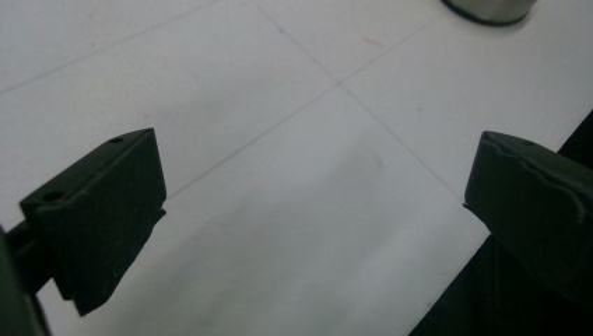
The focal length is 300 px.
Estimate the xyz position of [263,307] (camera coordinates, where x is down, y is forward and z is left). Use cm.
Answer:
(5.5, 12.1, 1.3)

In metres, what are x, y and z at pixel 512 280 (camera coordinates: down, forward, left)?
(0.051, 0.136, -0.097)

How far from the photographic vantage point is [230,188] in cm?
13.9

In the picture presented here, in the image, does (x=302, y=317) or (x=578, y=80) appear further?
(x=578, y=80)

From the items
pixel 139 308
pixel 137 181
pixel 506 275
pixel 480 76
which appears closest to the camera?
pixel 137 181

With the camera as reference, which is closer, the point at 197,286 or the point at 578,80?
the point at 197,286

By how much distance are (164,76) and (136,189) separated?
0.358 feet

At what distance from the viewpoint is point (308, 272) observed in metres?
0.129

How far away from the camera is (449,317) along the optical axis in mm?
127

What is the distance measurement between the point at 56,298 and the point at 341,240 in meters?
0.107

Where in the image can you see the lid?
(490,7)

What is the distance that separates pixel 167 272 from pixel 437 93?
0.555ft

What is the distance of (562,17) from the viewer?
222 millimetres

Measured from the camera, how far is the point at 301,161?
0.490 ft

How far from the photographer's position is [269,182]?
143 mm

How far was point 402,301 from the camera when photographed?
0.128 metres

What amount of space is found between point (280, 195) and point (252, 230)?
0.067ft

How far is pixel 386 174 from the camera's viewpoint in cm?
15.2
